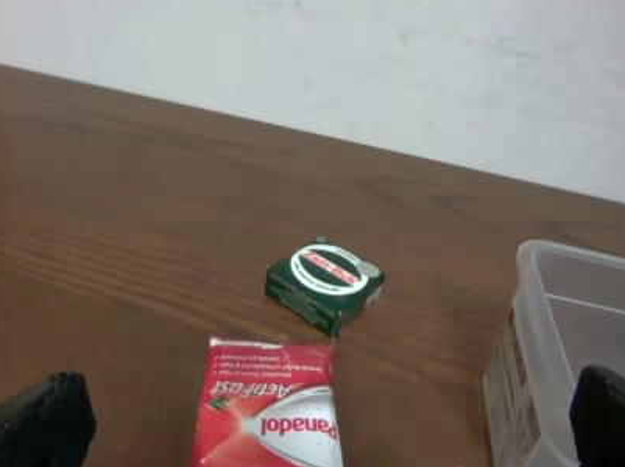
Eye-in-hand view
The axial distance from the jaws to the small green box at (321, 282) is 22 centimeters.
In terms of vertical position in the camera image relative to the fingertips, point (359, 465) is further down.
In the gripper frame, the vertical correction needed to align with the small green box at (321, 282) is 12 centimeters down.
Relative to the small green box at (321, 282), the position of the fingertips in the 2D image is lower.
